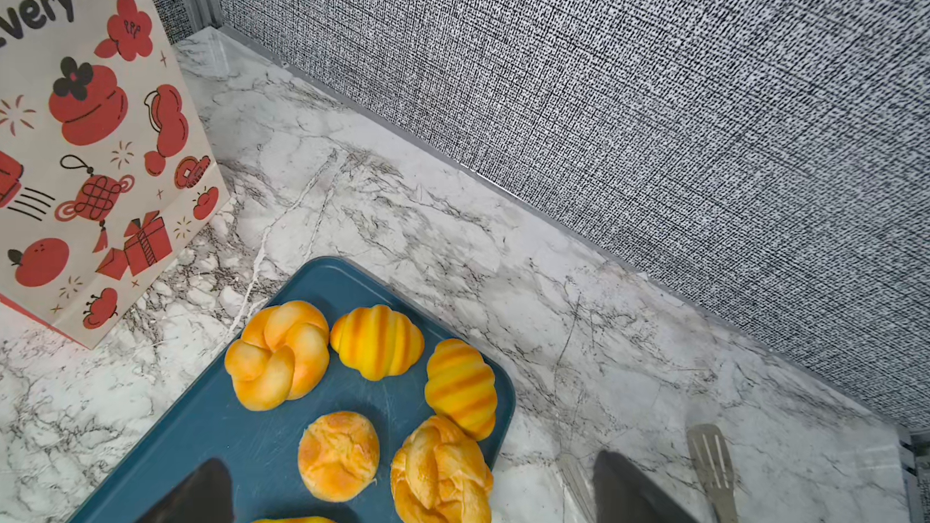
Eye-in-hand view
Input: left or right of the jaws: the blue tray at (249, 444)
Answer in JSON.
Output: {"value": "left"}
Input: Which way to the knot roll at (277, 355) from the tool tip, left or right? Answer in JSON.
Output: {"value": "left"}
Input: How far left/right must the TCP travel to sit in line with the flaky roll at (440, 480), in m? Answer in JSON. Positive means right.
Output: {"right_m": 0.022}
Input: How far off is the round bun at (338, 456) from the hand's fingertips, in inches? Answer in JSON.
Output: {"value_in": 9.4}
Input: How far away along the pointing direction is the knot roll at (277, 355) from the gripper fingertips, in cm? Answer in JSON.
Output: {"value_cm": 21.2}
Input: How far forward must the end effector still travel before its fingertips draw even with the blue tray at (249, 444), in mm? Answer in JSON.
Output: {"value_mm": 170}
